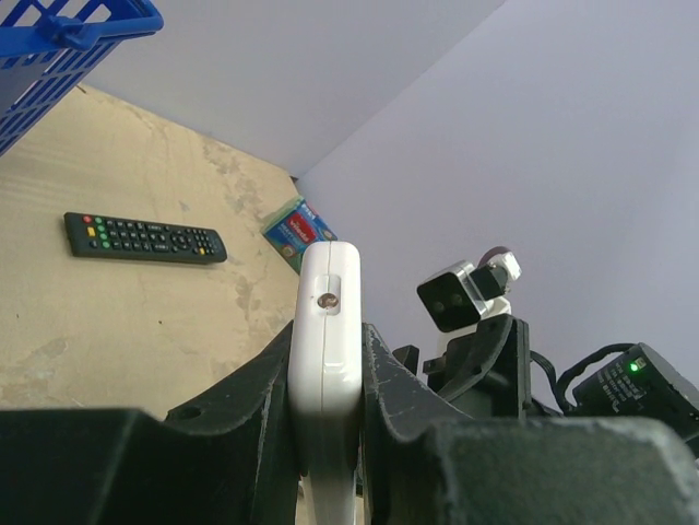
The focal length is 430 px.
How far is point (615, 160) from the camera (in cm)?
67.5
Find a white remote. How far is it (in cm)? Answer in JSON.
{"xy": [326, 338], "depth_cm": 9.7}
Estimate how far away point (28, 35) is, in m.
0.227
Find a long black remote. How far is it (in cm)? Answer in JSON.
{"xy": [95, 235], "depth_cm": 41.5}
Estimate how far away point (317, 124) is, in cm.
84.3
